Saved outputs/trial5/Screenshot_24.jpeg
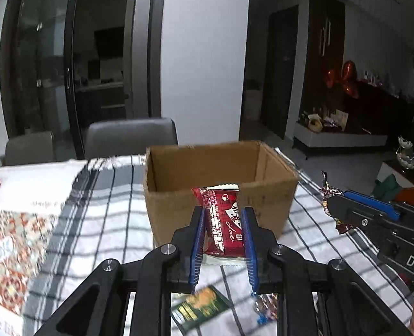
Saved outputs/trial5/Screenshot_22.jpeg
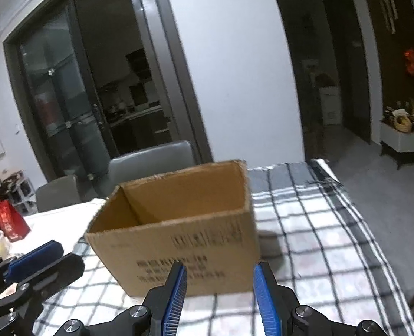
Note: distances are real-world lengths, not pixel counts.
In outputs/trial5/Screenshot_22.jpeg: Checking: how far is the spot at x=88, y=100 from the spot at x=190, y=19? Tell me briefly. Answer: Roughly 96.6 cm.
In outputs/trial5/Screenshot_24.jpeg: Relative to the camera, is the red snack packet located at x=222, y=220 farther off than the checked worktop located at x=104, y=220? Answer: no
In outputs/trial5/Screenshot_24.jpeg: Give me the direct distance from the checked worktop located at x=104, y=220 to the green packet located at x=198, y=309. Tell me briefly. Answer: Straight line: 28.9 cm.
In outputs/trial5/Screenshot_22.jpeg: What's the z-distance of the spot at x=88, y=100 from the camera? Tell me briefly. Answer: Looks like 156.7 cm.
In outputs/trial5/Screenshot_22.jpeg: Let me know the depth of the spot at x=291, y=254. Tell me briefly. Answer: 34.3 cm, roughly.
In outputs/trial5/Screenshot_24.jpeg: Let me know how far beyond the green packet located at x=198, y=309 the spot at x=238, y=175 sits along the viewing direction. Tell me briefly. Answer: About 20.5 cm.
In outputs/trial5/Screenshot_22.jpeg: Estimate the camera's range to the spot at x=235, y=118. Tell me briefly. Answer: Close to 140.0 cm.
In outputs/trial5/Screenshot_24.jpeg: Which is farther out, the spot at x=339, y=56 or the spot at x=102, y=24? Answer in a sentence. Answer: I'd go with the spot at x=102, y=24.
